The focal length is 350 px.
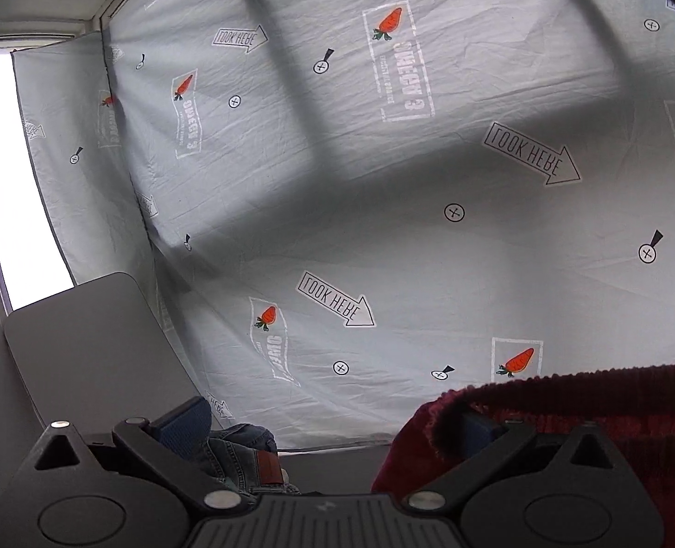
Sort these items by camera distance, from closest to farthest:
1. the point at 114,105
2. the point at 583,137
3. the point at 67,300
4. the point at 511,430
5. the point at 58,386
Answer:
the point at 511,430
the point at 583,137
the point at 58,386
the point at 67,300
the point at 114,105

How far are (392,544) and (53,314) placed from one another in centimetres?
82.1

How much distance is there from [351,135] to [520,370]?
0.454m

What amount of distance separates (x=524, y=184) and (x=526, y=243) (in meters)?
0.081

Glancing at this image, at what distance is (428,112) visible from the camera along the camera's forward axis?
1.529ft

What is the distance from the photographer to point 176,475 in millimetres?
61

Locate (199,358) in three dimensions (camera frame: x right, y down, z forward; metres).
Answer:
(-0.341, 0.204, 0.794)

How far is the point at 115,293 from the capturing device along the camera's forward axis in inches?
28.30

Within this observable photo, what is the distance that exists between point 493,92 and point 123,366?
34.53 inches

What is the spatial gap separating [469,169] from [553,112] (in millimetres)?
160

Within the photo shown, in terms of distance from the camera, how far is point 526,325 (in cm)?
45.2

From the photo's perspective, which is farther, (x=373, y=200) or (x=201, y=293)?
(x=201, y=293)

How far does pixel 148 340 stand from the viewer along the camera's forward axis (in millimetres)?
736

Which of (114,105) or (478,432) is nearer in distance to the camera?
(478,432)

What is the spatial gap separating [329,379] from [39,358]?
621 millimetres

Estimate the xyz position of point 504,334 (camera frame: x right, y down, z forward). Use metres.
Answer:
(0.251, 0.084, 0.472)

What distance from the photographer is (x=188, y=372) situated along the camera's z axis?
2.581 ft

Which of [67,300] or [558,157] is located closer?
[558,157]

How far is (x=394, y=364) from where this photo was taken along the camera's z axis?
58.3 cm

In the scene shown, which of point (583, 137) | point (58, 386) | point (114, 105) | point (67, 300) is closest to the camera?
point (583, 137)

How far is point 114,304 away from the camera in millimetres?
705

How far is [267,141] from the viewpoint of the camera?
1.950 ft

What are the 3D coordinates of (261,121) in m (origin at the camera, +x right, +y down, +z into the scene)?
(-0.135, -0.286, 0.589)
